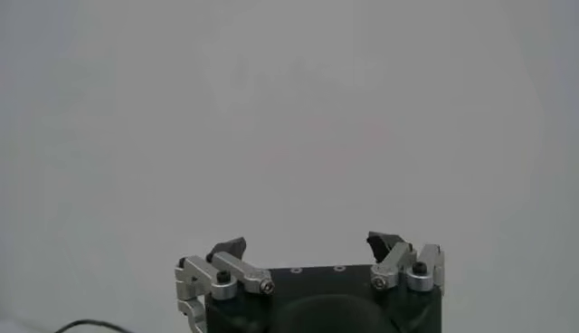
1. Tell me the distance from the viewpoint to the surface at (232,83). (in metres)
About 0.395m.
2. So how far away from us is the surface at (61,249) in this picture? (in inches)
That's 21.3in.
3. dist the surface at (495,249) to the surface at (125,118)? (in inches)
Around 20.8in.
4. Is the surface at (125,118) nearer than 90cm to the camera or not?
yes
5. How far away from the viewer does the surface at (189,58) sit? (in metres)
Looks like 0.409m.
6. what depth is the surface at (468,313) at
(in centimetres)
35.0cm, roughly.
